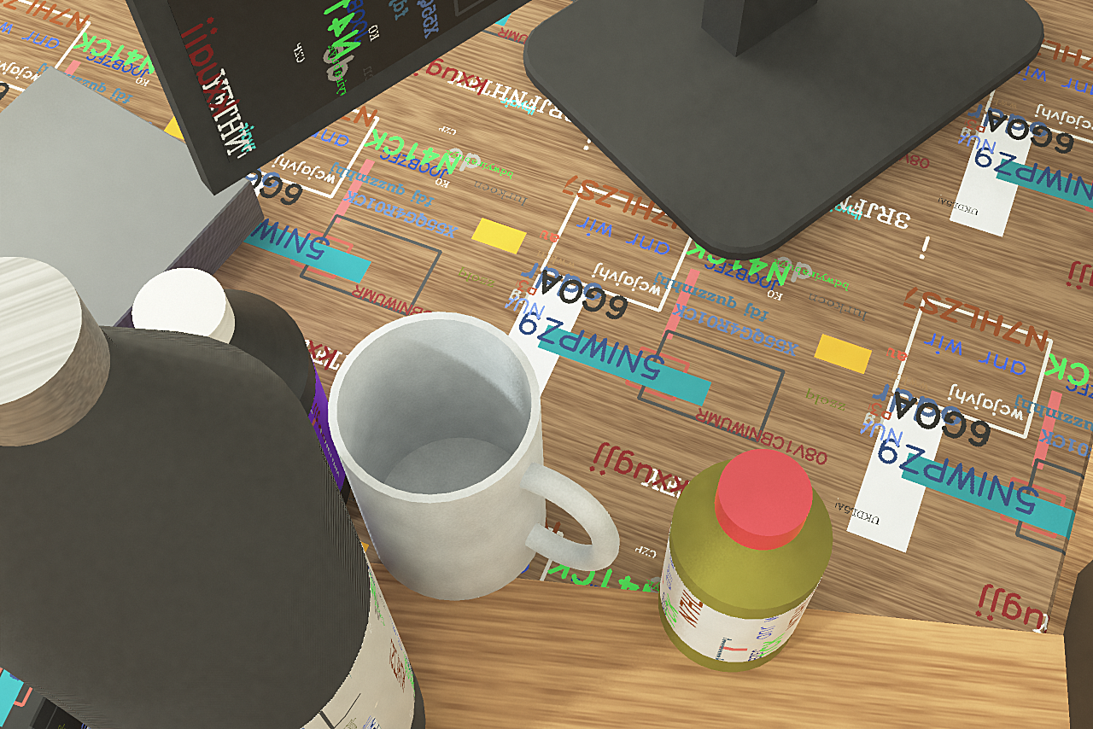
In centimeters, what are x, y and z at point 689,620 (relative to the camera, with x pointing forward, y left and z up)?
(47.6, -5.2, -9.3)

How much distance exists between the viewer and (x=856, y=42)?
0.645m

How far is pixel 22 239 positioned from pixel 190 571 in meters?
0.358

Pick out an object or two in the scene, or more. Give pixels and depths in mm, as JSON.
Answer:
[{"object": "bottle", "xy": [743, 560], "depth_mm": 430}]

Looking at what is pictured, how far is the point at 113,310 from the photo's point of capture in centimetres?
55.7

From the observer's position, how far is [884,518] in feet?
1.770

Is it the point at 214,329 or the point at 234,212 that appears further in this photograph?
the point at 234,212

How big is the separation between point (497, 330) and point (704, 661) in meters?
0.154

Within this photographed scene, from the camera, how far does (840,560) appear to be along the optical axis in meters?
0.531

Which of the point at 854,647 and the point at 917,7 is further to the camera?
the point at 917,7

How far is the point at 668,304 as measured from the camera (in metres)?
0.589

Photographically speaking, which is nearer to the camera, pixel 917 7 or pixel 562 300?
pixel 562 300

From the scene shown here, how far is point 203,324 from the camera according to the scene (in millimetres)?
419

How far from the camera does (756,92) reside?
631 millimetres

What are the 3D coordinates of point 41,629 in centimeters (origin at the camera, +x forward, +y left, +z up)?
(26.8, 10.3, -5.4)

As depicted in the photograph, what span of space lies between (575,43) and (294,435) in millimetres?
399

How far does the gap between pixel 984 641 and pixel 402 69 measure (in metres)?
0.311

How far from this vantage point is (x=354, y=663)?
1.175 feet
